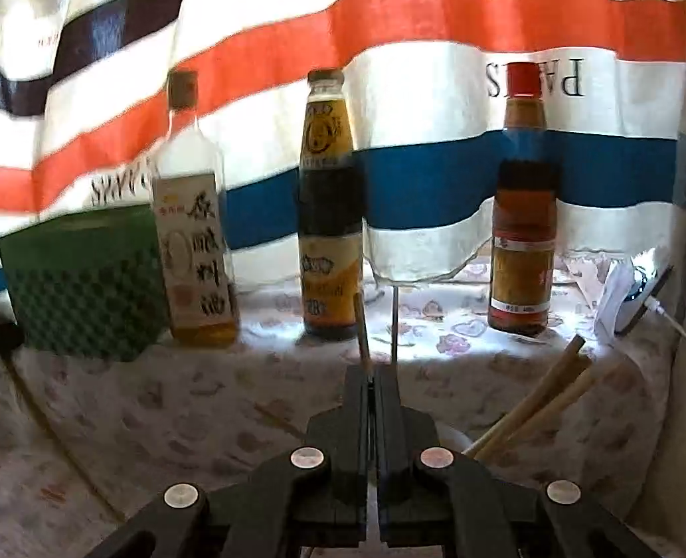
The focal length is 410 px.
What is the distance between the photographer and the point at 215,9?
12.10 inches

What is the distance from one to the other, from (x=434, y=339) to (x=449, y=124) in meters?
0.192

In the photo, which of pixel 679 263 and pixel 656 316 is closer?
pixel 679 263

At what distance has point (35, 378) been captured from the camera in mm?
392

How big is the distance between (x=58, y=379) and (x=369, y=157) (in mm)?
423

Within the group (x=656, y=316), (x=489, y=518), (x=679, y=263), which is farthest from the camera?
(x=656, y=316)

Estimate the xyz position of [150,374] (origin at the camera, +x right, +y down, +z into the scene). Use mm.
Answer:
(-192, 95, 367)

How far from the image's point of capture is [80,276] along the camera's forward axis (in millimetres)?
320

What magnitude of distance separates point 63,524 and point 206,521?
400 mm

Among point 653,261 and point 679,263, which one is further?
point 653,261

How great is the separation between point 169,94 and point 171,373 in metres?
0.260

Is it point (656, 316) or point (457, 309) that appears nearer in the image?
point (656, 316)

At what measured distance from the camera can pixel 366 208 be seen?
0.328 metres

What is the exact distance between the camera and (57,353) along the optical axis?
0.357m

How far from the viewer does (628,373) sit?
1.029ft

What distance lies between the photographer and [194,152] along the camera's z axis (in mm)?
328

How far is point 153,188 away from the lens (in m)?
0.324

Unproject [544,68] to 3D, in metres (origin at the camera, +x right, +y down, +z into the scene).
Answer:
(0.179, -0.191, 0.300)

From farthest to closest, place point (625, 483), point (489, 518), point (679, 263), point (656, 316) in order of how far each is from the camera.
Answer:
point (625, 483) > point (656, 316) > point (679, 263) > point (489, 518)

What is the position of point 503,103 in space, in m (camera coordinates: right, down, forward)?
(0.150, -0.166, 0.339)

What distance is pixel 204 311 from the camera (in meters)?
0.365

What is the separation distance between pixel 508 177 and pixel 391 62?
151 millimetres

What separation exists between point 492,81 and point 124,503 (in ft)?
1.846
